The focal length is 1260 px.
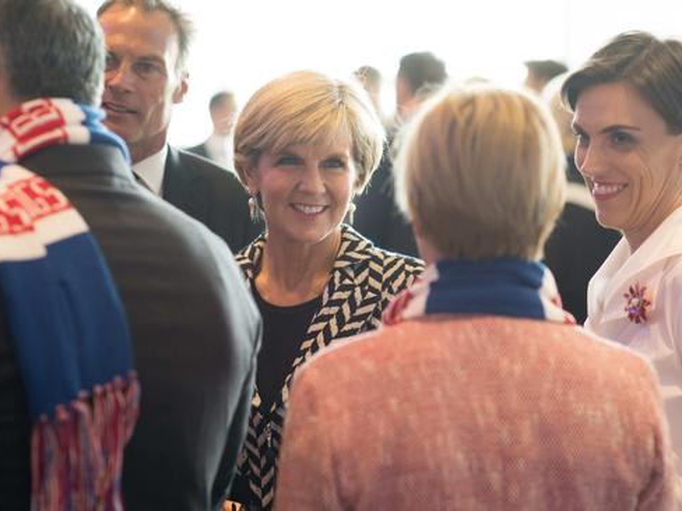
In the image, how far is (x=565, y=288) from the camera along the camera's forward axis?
3.95 metres

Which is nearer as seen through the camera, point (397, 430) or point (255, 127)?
point (397, 430)

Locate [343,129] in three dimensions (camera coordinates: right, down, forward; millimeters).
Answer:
(4, -267, 2660)

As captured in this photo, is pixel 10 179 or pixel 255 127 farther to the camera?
pixel 255 127

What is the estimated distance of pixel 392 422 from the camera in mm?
1503

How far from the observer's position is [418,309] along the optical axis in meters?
1.56

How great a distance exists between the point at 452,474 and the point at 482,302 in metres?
0.21

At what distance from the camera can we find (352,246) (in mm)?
2678

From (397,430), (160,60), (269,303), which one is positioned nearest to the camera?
(397,430)

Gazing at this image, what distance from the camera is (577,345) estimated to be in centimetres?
156

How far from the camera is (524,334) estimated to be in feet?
5.06

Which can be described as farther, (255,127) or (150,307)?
(255,127)

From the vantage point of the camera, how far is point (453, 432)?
1.50 metres

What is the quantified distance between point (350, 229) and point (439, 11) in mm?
6555

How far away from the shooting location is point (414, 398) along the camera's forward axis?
1.51 m

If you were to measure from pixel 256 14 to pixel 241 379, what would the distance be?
750 centimetres

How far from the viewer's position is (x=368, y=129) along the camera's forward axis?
2732 millimetres

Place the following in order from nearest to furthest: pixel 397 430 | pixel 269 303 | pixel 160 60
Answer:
pixel 397 430
pixel 269 303
pixel 160 60

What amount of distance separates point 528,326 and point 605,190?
0.87 meters

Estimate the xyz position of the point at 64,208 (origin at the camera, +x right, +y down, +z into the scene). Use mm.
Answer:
(-353, -60, 1617)

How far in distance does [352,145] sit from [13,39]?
1.09 m

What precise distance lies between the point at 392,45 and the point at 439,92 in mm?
7479

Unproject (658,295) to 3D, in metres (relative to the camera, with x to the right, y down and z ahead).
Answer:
(0.54, 0.07, 2.12)
